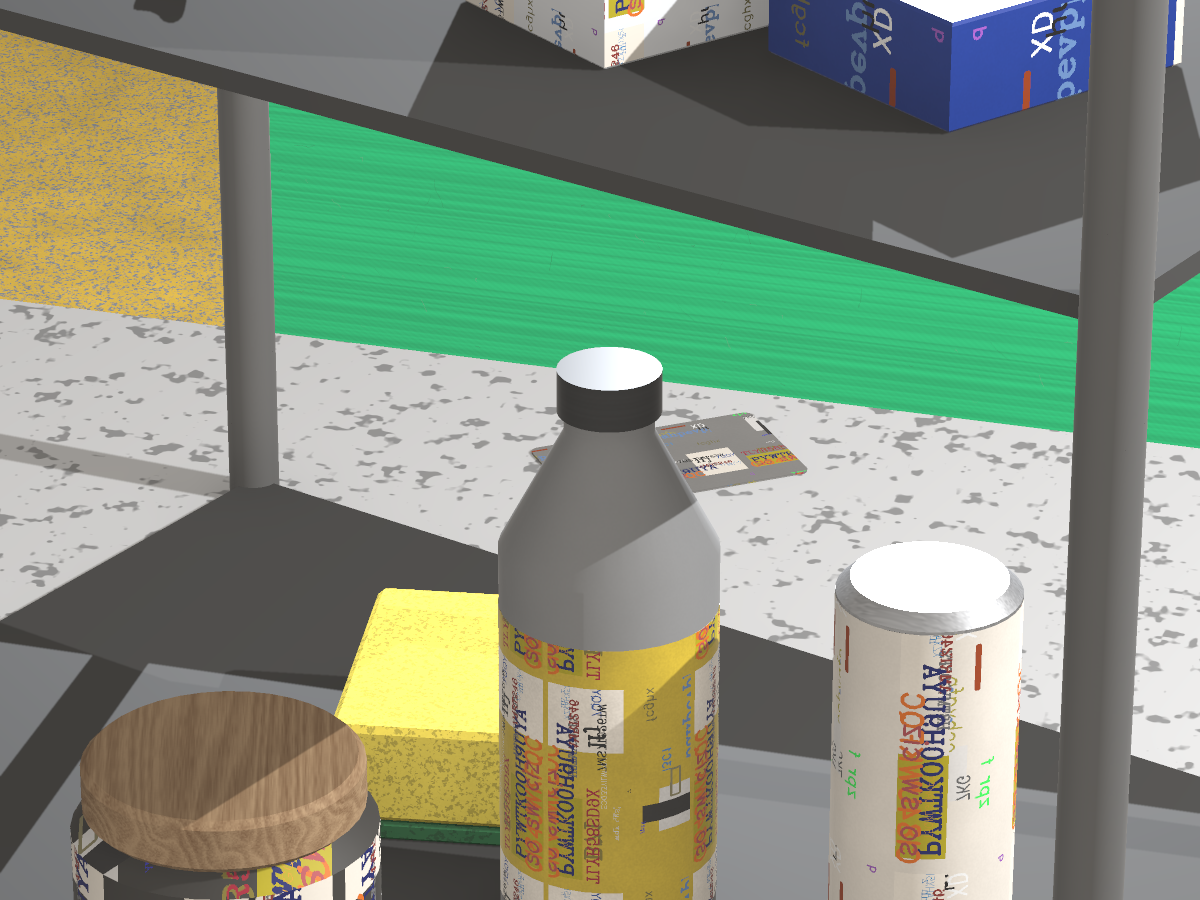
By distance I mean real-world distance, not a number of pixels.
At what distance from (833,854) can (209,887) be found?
238 mm

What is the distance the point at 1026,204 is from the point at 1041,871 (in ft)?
1.170

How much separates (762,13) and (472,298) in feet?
2.993

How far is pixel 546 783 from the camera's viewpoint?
150.1 cm

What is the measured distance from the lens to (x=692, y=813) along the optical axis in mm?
1511

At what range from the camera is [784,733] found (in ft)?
5.450

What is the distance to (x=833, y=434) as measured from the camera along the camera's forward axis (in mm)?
1879

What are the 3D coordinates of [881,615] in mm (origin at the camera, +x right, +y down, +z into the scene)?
(78, 46, 1446)

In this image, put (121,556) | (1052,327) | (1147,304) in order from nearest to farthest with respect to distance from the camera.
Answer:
(1147,304) → (121,556) → (1052,327)

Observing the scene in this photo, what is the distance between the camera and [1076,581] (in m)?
1.250

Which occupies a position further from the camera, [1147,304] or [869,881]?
[869,881]

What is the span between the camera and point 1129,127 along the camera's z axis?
1196mm

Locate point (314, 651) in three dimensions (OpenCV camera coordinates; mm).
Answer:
(-94, 66, 1712)

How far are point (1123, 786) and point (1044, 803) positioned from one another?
34.8 cm

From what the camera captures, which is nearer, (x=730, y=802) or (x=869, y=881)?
(x=869, y=881)

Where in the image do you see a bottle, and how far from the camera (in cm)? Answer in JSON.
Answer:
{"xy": [608, 655], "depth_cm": 147.7}

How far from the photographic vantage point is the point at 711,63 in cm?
136.7

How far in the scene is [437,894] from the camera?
1.569 m
